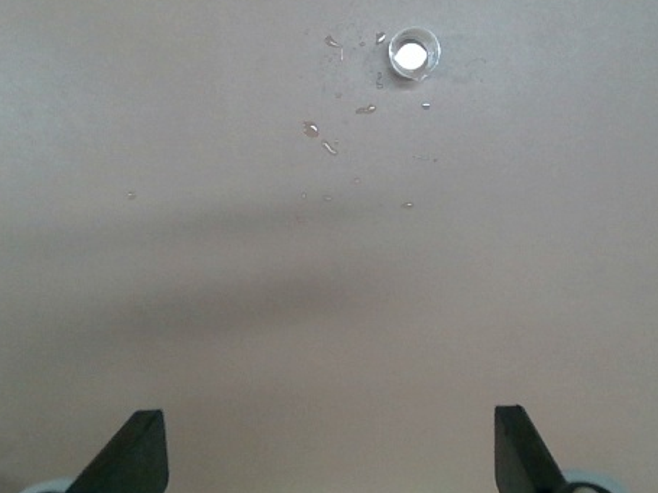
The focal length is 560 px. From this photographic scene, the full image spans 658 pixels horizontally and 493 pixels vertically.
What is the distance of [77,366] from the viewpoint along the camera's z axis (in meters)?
0.70

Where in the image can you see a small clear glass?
(414,54)

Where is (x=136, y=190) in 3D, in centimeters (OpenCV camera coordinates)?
(-21.6, -6.4, 64.4)

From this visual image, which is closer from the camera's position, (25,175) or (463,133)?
(463,133)

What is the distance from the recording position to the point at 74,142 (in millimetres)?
637

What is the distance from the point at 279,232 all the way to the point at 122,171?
0.620ft

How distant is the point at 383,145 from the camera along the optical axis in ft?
2.01

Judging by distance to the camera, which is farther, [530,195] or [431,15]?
[530,195]

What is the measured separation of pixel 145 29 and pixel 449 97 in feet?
1.10

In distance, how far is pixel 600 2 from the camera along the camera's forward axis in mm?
560

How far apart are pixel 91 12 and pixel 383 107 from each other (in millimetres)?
330

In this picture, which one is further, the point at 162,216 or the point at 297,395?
the point at 297,395

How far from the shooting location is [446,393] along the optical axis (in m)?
0.68

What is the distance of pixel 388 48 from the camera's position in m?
0.59

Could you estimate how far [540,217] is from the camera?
0.62 m

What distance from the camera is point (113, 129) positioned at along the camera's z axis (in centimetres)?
63.0

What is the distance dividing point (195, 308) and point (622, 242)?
0.50m

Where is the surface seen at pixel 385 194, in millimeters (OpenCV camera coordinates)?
(64, -59, 627)
